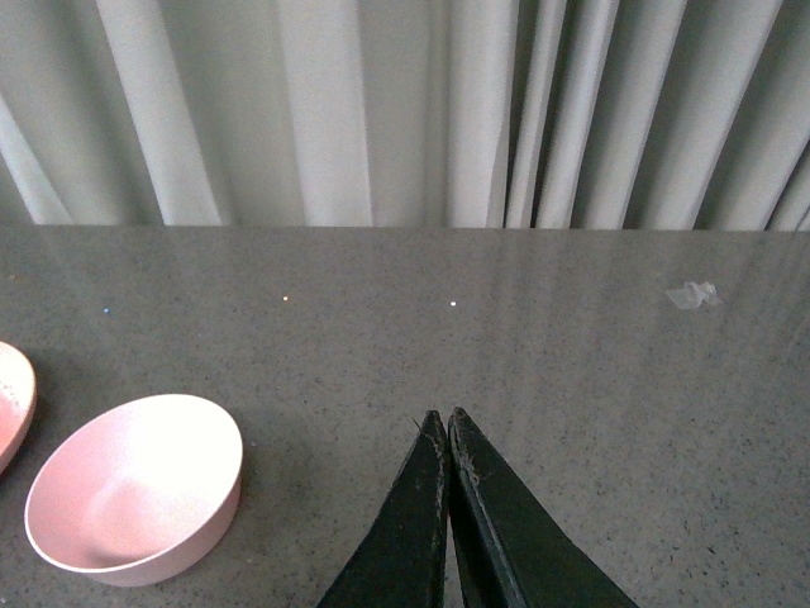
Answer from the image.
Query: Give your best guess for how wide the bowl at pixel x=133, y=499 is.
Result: The width of the bowl at pixel x=133, y=499 is 12.0 cm.
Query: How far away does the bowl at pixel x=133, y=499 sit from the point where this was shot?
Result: Looking through the camera, the bowl at pixel x=133, y=499 is about 33.1 cm away.
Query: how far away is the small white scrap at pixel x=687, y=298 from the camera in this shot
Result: In this image, the depth of the small white scrap at pixel x=687, y=298 is roughly 52.6 cm.
